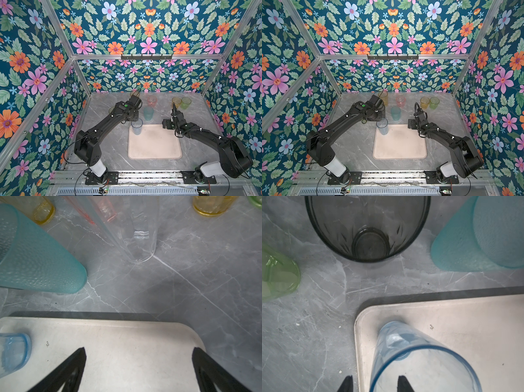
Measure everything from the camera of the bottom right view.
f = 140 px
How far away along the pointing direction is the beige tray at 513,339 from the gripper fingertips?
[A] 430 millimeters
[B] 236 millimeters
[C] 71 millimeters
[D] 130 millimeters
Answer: D
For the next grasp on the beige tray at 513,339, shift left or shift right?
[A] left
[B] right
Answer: B
